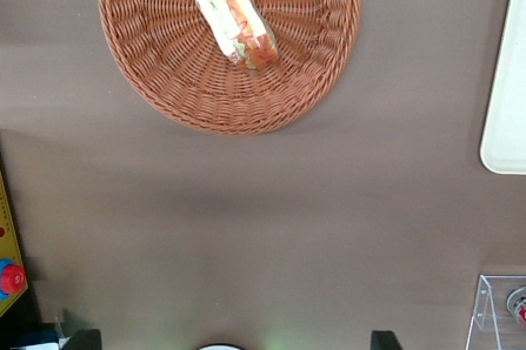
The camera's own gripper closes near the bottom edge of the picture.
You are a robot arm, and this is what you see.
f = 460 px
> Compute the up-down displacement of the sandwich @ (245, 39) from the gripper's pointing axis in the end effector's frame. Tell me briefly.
0.153 metres up relative to the gripper axis.
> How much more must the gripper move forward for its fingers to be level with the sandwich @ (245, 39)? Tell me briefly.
Estimated 0.316 metres.
